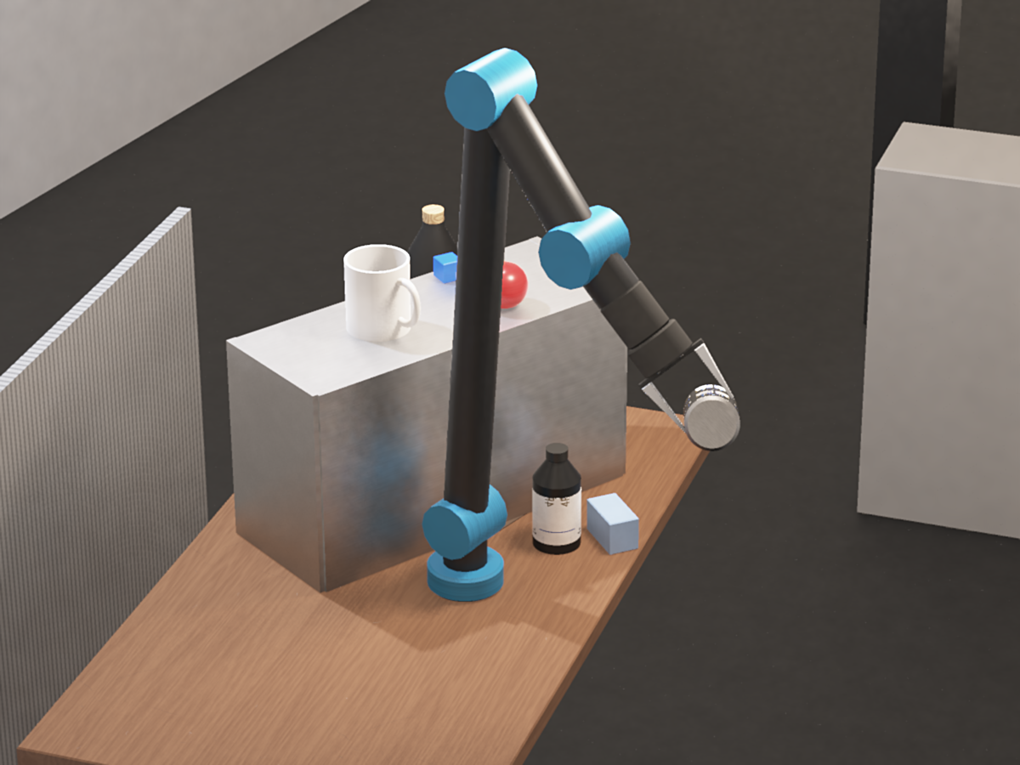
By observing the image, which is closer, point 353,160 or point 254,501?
point 254,501

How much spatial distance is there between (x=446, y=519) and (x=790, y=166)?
12.359ft

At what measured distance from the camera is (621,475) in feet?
14.595

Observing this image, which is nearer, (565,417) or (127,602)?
(565,417)

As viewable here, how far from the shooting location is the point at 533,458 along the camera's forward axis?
14.195ft

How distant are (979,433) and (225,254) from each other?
6.595 ft

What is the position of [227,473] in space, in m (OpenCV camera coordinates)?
(-0.565, 0.183, 6.398)

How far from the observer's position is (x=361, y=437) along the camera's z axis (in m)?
4.116

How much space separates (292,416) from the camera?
4.099 m

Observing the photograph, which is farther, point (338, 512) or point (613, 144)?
point (613, 144)

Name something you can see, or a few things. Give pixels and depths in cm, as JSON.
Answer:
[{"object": "mug", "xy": [379, 293], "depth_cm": 414.5}, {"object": "bottle", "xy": [556, 503], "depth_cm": 422.7}]

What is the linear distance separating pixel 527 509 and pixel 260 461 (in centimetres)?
39.0

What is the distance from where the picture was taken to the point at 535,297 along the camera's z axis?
14.076 feet

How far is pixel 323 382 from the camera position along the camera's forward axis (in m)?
4.077

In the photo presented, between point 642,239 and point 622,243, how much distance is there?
11.677ft

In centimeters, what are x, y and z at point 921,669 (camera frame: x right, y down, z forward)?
(74.0, 51.5, 574.9)

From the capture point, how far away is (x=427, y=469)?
13.815ft

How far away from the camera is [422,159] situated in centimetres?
778.3
